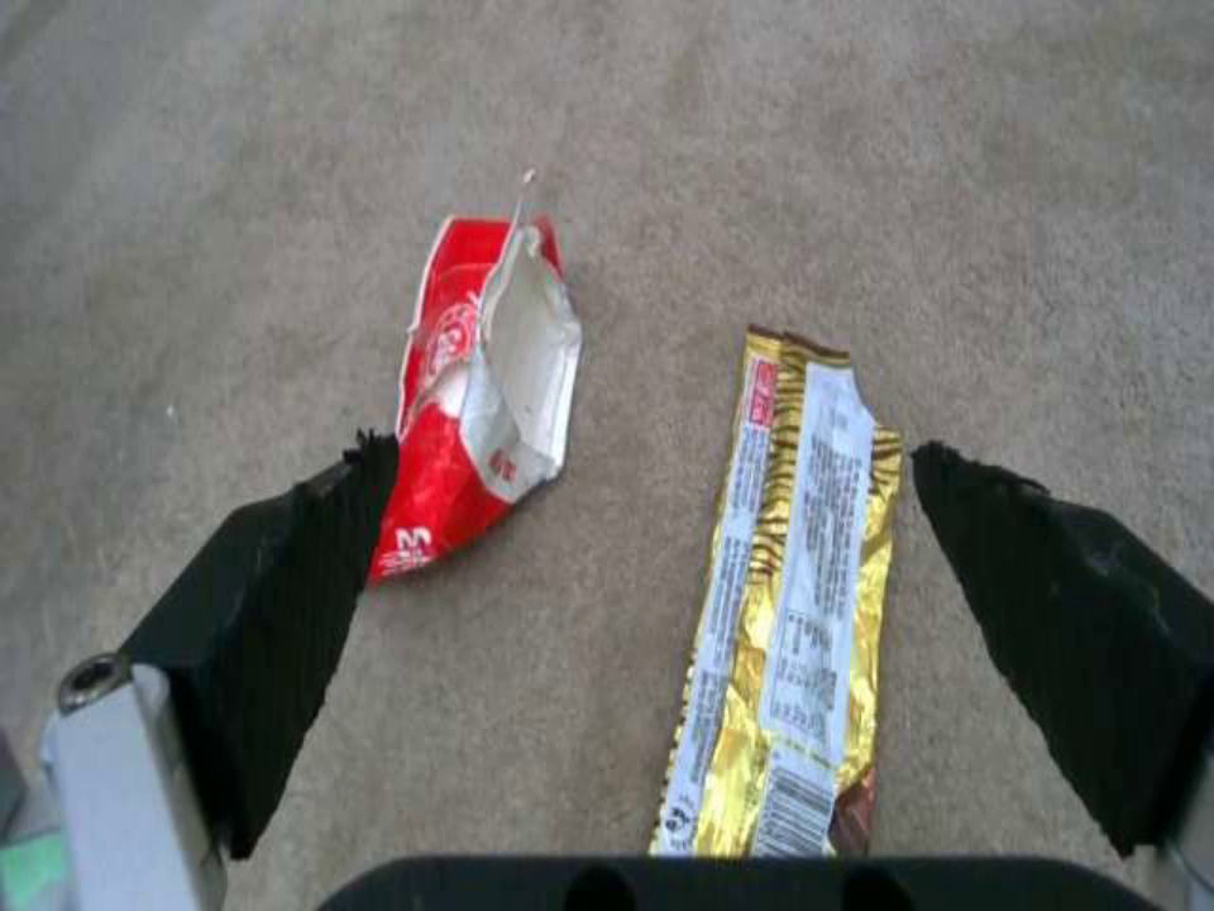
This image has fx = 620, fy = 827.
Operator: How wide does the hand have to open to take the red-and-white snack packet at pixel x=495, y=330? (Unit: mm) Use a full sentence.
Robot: Measured across, the red-and-white snack packet at pixel x=495, y=330 comes to 85 millimeters.
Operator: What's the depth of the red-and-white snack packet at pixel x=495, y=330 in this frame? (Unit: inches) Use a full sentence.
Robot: Along the camera's viewing axis, the red-and-white snack packet at pixel x=495, y=330 is 10 inches out.
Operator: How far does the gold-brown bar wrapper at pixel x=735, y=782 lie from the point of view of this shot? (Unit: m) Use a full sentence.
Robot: From the lens, the gold-brown bar wrapper at pixel x=735, y=782 is about 0.22 meters away.
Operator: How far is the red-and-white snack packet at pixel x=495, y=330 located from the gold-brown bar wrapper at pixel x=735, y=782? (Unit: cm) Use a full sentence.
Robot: The real-world distance between the red-and-white snack packet at pixel x=495, y=330 and the gold-brown bar wrapper at pixel x=735, y=782 is approximately 16 centimeters.
